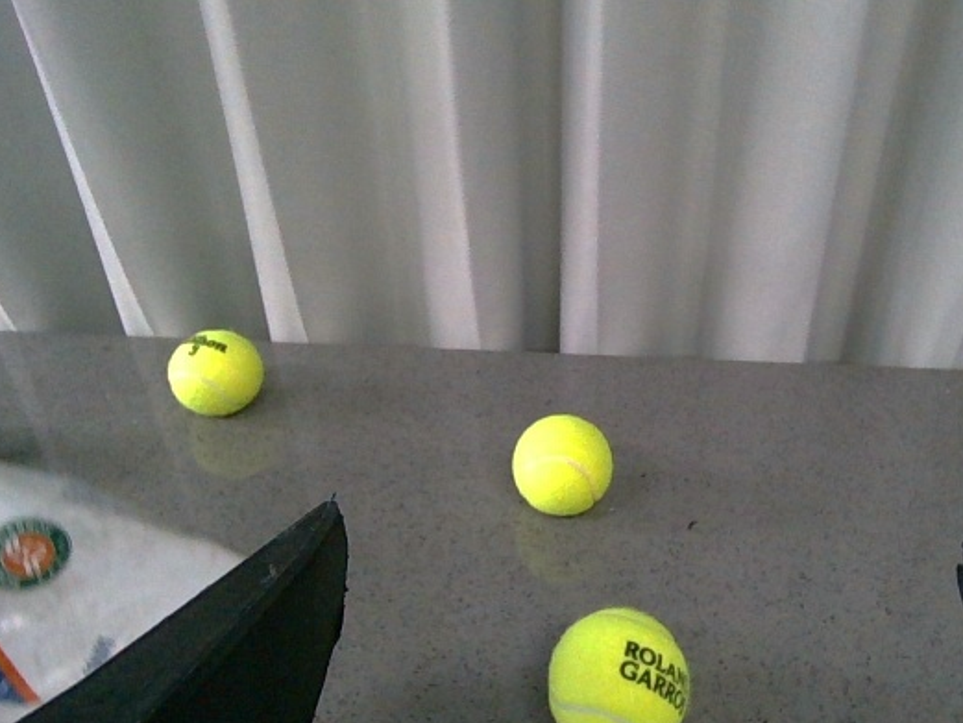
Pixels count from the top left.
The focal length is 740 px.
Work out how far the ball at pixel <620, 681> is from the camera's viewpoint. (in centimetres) 33.3
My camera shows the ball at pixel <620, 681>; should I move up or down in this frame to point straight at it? down
